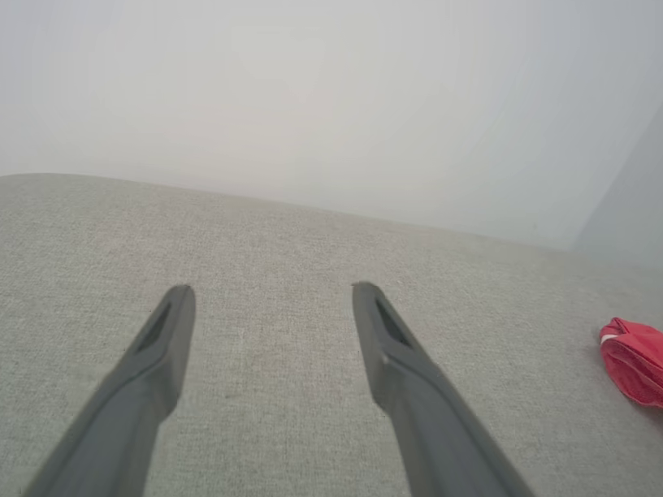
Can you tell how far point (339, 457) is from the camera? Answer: About 22.3 cm.
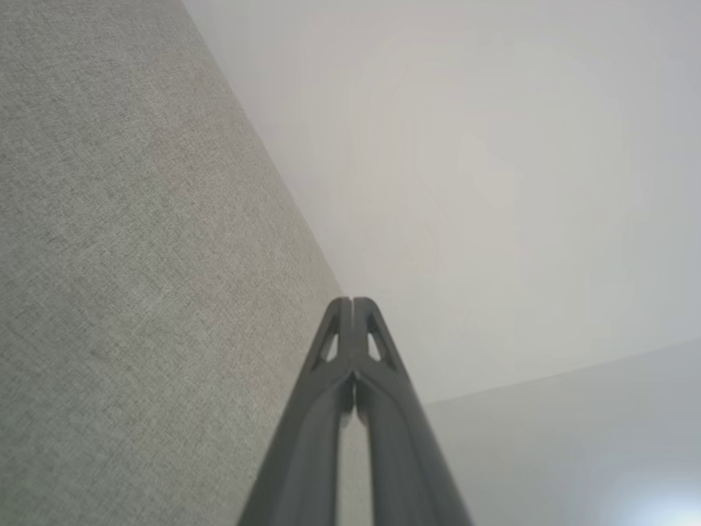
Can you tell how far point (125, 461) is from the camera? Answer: About 17.1 cm.
